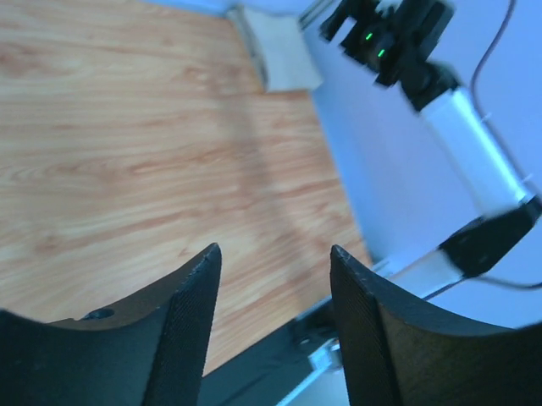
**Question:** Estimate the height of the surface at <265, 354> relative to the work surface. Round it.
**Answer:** 0 cm

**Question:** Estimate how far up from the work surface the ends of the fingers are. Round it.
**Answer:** 42 cm

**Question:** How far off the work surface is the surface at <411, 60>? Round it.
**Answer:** 38 cm

